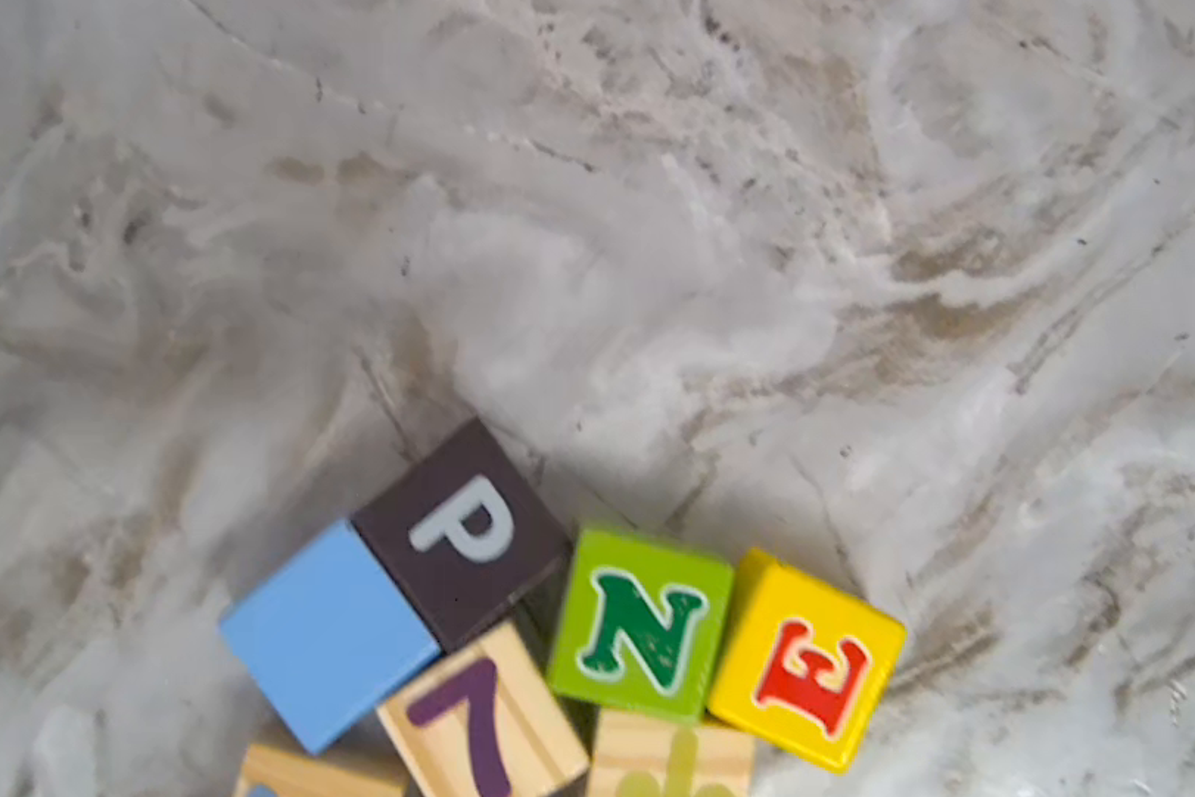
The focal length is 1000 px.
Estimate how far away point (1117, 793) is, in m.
0.204
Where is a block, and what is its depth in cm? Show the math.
Pixel: (326, 634)
Endpoints: (262, 690), (396, 583)
Size in pixels = sqrt((396 - 262)^2 + (690 - 583)^2) = 171 px
Real size: about 3.0 cm
Depth = focal length * real size / size in pixels = 1000 * 3.0 / 171 = 17.5 cm
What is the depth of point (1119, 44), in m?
0.202
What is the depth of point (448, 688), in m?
0.183
